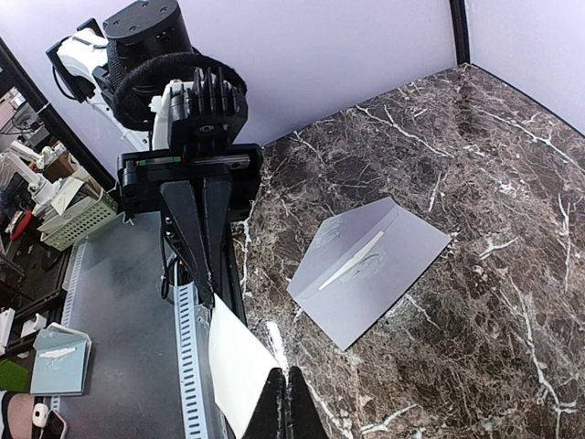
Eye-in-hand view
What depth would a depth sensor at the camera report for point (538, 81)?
48.3 centimetres
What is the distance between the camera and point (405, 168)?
51.8 centimetres
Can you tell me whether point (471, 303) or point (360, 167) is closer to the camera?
Point (471, 303)
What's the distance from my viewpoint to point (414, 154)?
53.3 centimetres
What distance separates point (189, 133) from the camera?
14.2 centimetres
